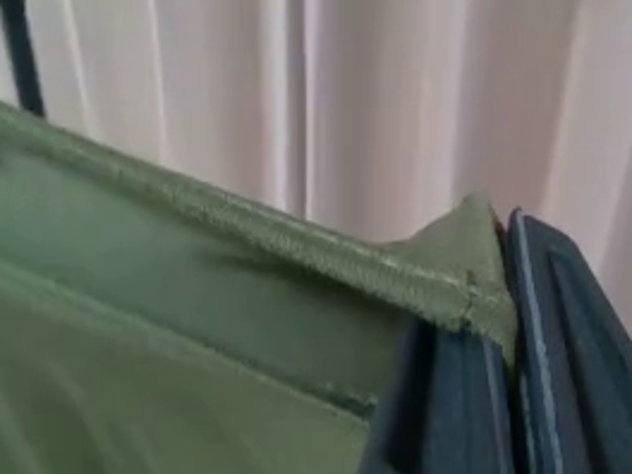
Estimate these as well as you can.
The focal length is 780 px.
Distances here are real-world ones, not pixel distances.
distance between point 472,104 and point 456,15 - 8.7 centimeters.
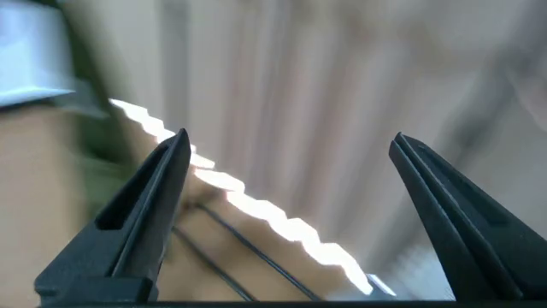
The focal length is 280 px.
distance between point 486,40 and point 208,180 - 107.2 centimeters.
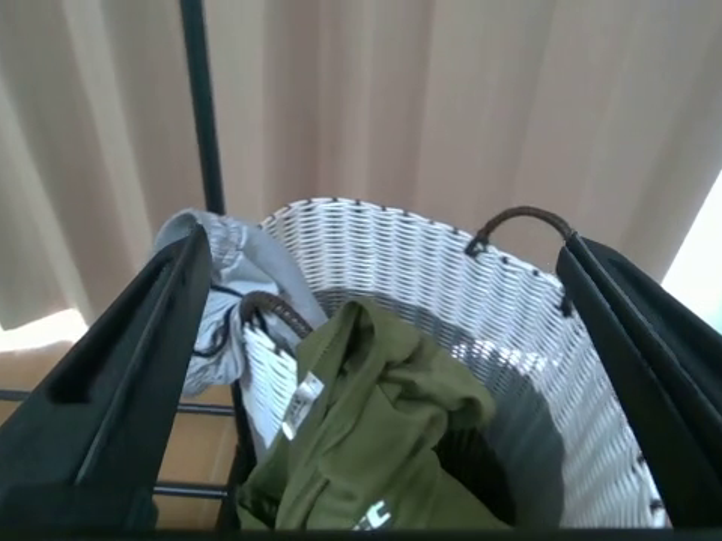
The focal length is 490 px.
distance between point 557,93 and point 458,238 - 39.7 centimeters.
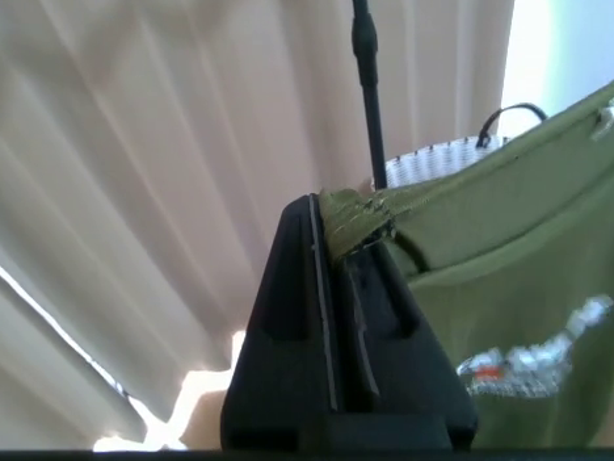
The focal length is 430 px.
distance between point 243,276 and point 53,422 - 52.0 centimeters.
